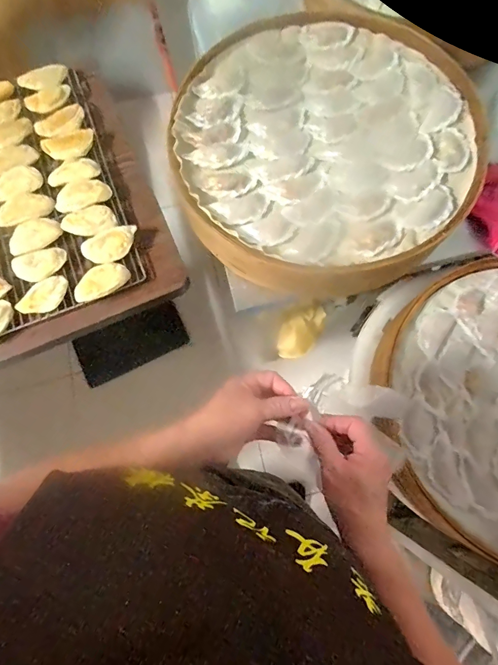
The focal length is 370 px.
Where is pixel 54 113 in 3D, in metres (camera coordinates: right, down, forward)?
(-0.388, -0.435, 0.734)

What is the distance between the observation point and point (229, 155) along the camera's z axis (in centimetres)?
59.5

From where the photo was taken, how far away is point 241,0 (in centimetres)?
72.8

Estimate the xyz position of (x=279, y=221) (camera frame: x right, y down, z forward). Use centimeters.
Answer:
(4.7, -17.3, 57.3)

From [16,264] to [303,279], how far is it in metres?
0.504

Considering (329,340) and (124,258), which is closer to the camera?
(124,258)

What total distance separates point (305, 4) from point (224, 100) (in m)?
0.296

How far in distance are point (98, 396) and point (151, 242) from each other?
2.910 feet

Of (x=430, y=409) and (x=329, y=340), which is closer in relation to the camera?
(x=430, y=409)

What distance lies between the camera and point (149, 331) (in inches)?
54.48

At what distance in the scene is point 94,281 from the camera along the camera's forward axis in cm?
62.0

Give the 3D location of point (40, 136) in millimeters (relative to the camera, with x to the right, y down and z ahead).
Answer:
(-405, -380, 717)

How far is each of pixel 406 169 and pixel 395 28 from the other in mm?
305

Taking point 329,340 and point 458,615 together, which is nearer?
point 458,615

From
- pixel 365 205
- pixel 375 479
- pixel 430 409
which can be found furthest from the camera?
pixel 430 409

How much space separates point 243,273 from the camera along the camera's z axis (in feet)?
2.029

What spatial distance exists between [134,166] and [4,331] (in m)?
0.396

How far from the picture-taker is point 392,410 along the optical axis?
0.633m

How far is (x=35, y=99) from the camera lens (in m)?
0.743

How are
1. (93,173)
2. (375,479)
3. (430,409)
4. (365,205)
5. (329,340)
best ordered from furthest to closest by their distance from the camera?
(329,340) > (93,173) > (430,409) > (365,205) > (375,479)

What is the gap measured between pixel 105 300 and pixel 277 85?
47.7 centimetres

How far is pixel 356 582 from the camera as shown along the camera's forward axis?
0.262 meters

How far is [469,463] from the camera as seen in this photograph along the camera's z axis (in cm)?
60.5
